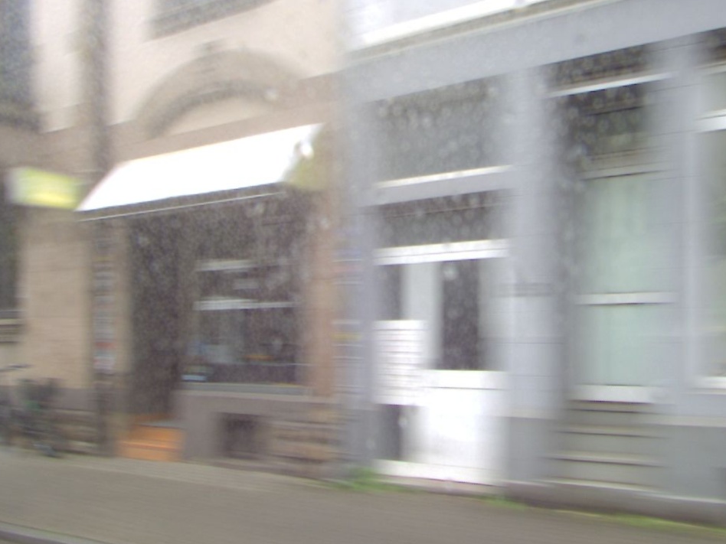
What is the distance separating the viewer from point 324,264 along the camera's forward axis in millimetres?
7742

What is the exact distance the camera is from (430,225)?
25.0ft

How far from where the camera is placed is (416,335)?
24.0 feet

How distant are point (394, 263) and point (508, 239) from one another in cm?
134

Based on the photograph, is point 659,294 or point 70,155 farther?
point 70,155

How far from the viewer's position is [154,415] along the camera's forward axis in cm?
963

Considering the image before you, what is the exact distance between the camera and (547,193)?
21.5ft

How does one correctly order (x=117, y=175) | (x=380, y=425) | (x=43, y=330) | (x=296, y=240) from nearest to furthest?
(x=380, y=425) → (x=117, y=175) → (x=43, y=330) → (x=296, y=240)

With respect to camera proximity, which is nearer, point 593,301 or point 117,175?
point 593,301

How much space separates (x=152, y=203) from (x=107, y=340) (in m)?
2.12

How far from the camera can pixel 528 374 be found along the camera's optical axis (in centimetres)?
642

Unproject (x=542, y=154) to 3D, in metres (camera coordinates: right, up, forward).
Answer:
(1.55, 0.97, 6.54)

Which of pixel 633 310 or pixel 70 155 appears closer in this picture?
pixel 633 310

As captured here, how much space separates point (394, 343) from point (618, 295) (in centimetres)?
219

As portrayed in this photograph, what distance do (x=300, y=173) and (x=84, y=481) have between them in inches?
151

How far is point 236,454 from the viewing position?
8.38 meters

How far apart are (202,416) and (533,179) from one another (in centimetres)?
447

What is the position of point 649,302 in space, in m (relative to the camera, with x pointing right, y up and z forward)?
(2.63, -0.27, 6.80)

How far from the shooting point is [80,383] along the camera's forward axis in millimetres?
9403

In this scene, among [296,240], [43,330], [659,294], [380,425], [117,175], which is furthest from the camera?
[296,240]

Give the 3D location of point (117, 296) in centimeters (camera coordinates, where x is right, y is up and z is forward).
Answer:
(-306, -31, 952)

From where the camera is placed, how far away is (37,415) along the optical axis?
9.73 metres

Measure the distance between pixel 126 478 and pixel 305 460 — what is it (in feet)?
6.39
